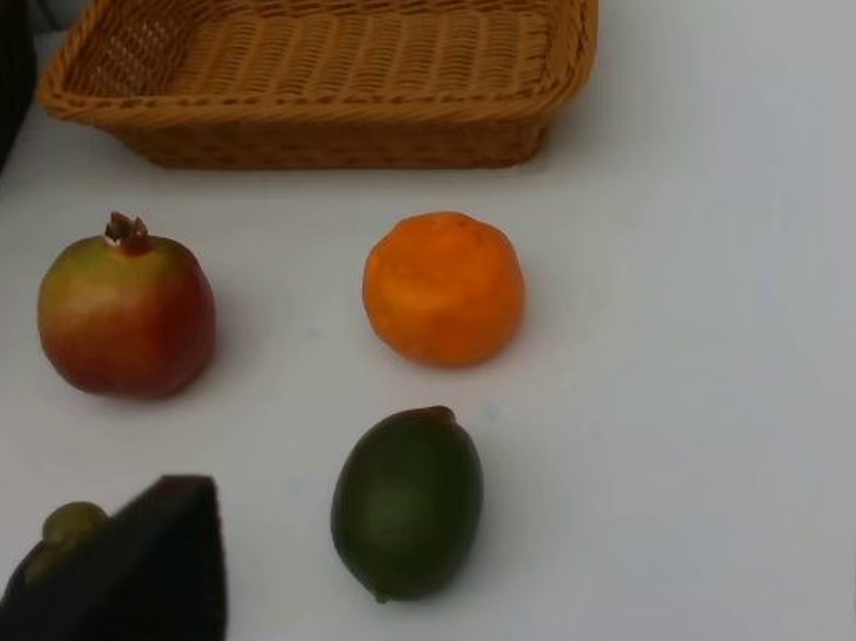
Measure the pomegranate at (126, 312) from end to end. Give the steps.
Physical size ≈ 8.0 cm
Endpoints: (126, 218), (126, 397)
Size in the image = 397 - 218 = 179 px
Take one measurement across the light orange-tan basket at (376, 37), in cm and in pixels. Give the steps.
Physical size ≈ 30.0 cm
Endpoints: (55, 54), (595, 31)
Size in the image = sqrt((595 - 55)^2 + (54 - 31)^2) = 540 px
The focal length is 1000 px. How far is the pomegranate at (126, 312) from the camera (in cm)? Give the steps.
Distance from the camera = focal length * physical size / size in the image = 1000 * 8.0 / 179 = 44.7 cm
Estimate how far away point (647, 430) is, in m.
0.433
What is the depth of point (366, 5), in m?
0.667
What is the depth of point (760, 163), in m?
0.537
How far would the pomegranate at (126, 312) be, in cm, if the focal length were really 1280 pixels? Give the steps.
Distance from the camera = focal length * physical size / size in the image = 1280 * 8.0 / 179 = 57.2 cm
